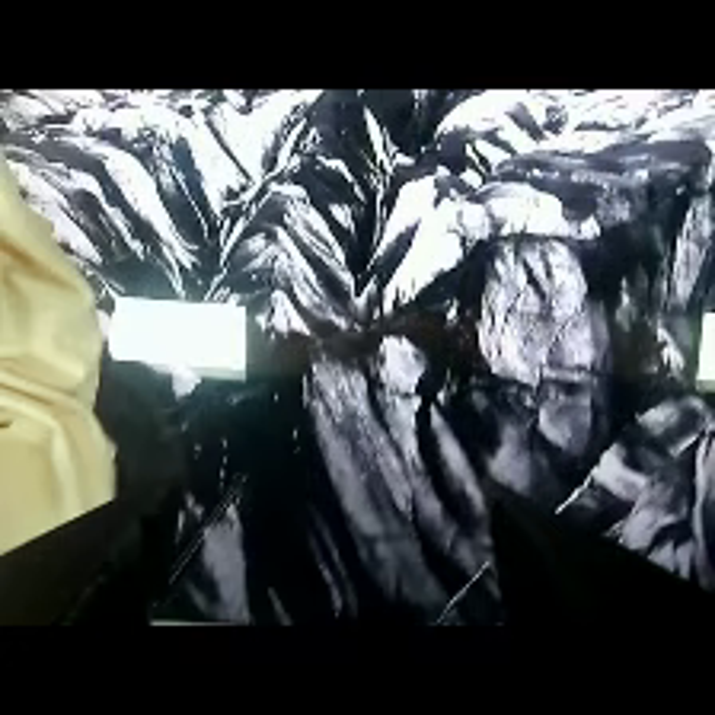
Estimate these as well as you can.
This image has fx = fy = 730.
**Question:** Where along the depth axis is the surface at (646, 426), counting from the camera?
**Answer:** approximately 16.2 inches

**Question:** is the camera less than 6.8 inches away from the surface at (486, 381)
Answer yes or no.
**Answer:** no

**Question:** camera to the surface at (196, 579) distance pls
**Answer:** approximately 18.5 inches

